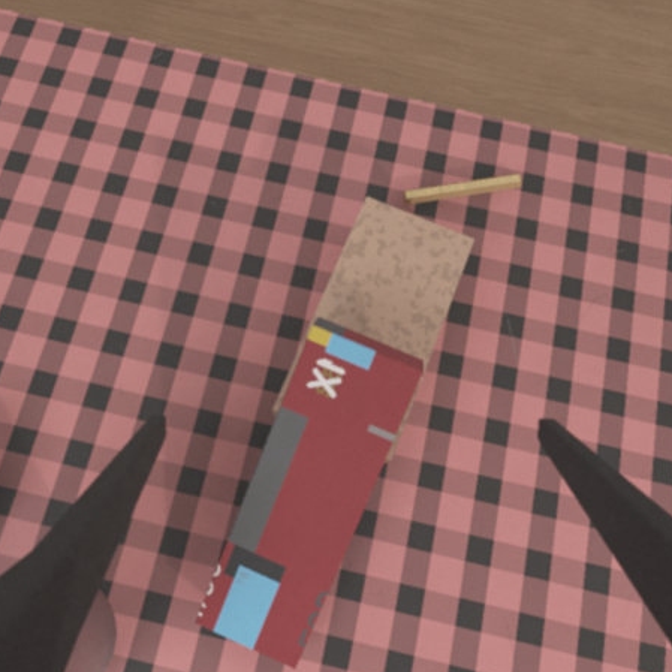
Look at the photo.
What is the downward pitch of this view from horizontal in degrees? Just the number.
76

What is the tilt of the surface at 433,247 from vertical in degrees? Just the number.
90

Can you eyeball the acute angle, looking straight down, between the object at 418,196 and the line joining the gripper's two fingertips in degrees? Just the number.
11

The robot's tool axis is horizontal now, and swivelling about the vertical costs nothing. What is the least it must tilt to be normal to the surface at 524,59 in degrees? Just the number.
90

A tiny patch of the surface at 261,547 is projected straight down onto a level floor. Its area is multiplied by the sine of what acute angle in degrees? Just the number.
62

